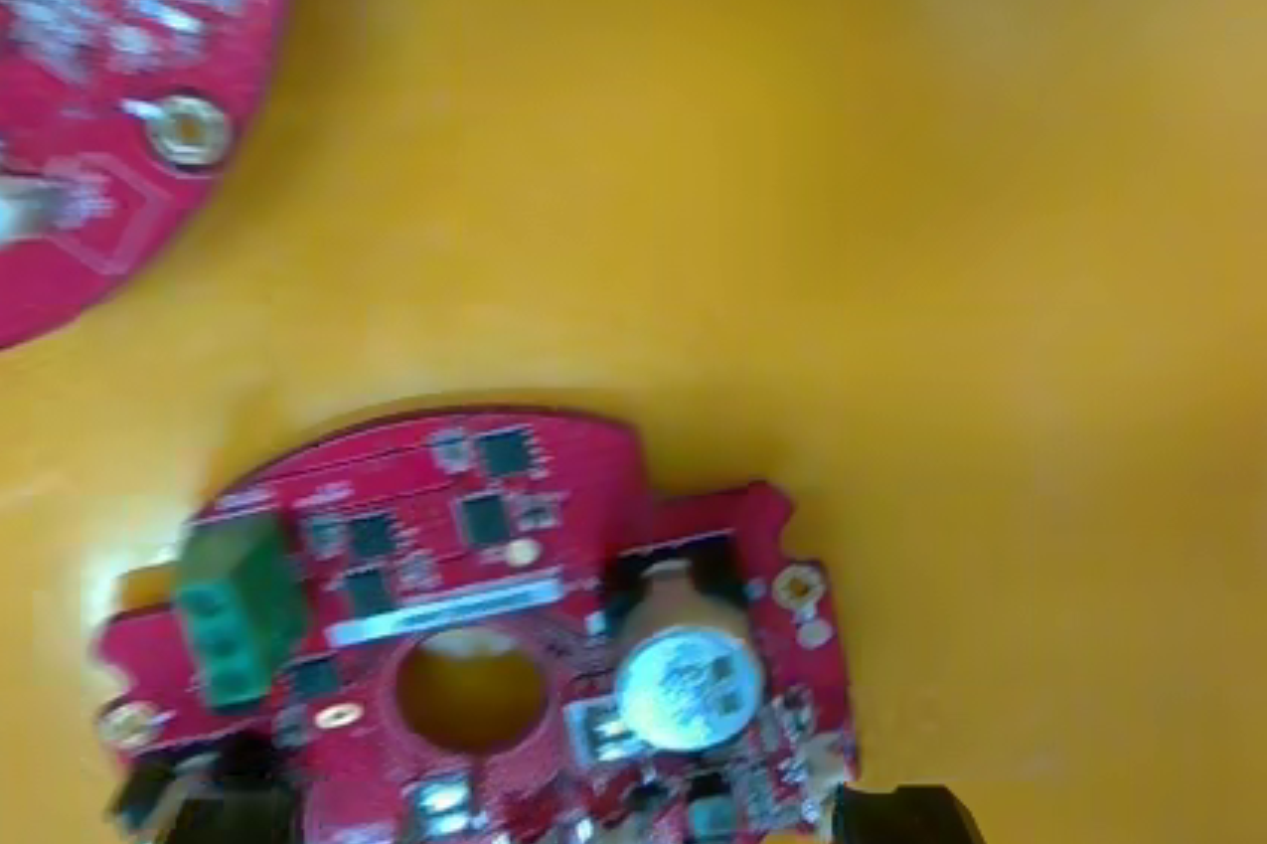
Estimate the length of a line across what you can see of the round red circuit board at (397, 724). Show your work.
Actual size ≈ 9.2 cm
Edges: (123, 757), (843, 672)
Size in the image = sqrt((843 - 123)^2 + (757 - 672)^2) = 725 px
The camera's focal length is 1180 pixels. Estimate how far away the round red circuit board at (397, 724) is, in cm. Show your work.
Depth = focal length * actual size / size in the image = 1180 * 9.2 / 725 = 15.0 cm
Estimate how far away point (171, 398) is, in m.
0.13
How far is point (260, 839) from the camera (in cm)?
9.6
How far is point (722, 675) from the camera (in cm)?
12.9
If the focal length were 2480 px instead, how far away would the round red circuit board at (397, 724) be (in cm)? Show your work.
Depth = focal length * actual size / size in the image = 2480 * 9.2 / 725 = 31.5 cm
